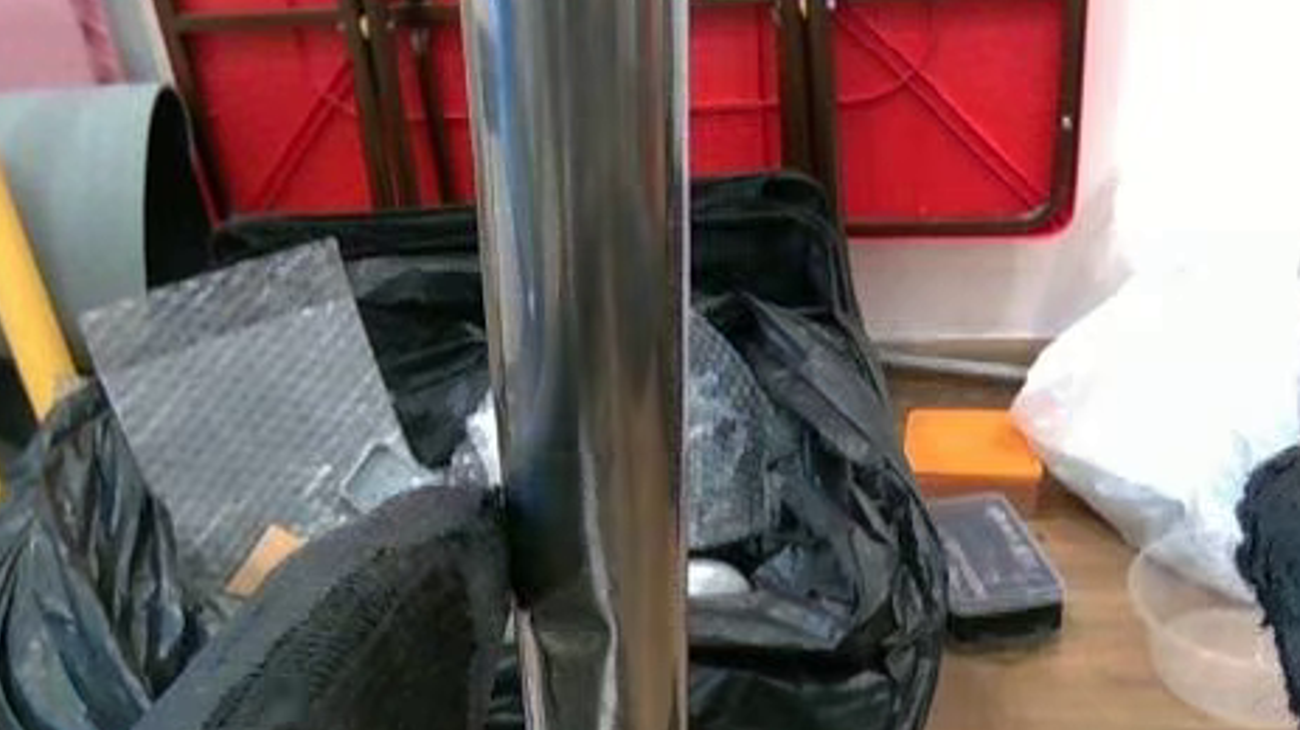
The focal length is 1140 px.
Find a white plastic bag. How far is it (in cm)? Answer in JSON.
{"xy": [1197, 372], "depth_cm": 88.9}
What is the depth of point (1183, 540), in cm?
86.3
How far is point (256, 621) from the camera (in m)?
0.073
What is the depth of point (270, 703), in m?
0.066
